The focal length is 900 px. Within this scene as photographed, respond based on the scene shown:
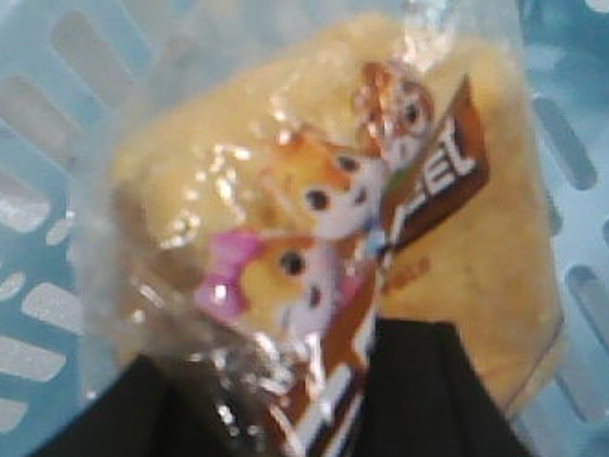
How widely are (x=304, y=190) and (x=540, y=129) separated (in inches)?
9.73

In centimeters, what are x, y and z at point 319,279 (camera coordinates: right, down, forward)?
(0.2, 0.6, 9.9)

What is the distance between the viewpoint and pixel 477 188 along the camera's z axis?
137 millimetres

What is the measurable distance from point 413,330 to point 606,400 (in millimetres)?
217

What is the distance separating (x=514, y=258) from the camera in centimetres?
14.5

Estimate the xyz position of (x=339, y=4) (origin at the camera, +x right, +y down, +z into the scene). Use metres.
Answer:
(0.005, -0.035, 0.139)

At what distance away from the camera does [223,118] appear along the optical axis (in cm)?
10.9

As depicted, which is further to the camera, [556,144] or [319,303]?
[556,144]

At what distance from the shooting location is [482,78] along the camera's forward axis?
0.449 feet

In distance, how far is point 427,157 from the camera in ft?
0.422

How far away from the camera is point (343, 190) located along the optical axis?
107 millimetres

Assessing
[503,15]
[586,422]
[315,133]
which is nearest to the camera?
[315,133]

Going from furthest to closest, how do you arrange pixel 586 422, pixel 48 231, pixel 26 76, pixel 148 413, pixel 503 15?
pixel 586 422
pixel 48 231
pixel 26 76
pixel 503 15
pixel 148 413

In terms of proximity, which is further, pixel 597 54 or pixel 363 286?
pixel 597 54

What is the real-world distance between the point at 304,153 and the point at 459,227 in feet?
0.127

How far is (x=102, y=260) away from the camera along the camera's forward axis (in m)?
0.108

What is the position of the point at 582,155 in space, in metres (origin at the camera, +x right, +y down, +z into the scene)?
(0.102, -0.027, 0.329)

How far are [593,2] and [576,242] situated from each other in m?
0.085

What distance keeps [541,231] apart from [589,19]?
0.202 m

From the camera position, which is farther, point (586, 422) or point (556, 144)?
point (556, 144)

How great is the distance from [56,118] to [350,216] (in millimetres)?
132

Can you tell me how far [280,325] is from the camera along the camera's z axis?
0.311ft

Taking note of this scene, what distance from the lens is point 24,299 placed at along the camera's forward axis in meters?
0.261
